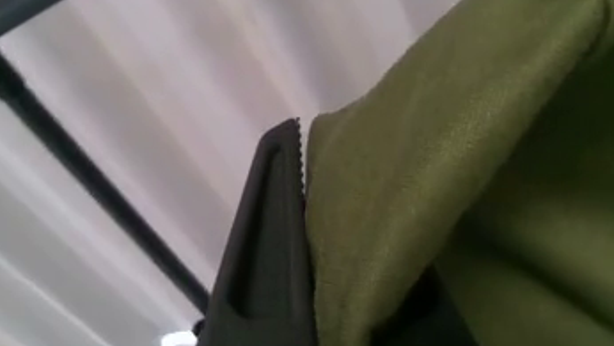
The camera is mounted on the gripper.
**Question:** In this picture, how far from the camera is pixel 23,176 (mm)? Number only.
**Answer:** 1204

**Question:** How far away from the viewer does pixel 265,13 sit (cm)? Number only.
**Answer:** 109.8

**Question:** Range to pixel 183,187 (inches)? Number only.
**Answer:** 51.6

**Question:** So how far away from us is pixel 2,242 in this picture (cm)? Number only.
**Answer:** 127.6

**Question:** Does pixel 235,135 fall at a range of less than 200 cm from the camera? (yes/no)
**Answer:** yes

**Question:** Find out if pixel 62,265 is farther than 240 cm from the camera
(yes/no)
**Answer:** no

